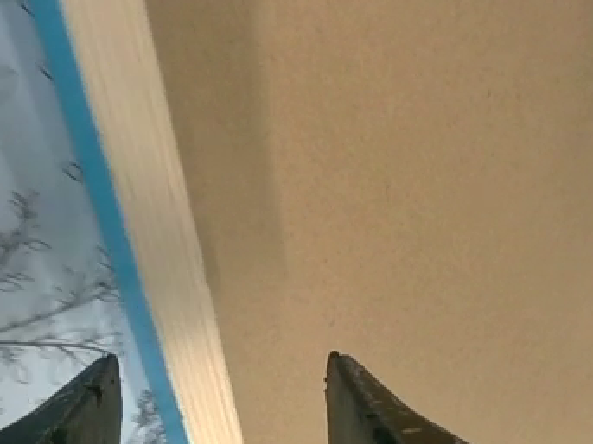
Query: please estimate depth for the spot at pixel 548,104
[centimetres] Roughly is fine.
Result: It's roughly 22 cm from the lens.
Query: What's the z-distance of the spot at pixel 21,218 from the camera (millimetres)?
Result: 139 mm or so.
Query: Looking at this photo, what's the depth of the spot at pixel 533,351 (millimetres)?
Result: 282 mm from the camera.
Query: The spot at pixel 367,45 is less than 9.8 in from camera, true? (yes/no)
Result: yes
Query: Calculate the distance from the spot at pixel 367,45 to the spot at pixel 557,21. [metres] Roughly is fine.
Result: It comes to 0.07 m.
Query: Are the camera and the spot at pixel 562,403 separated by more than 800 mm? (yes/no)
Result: no
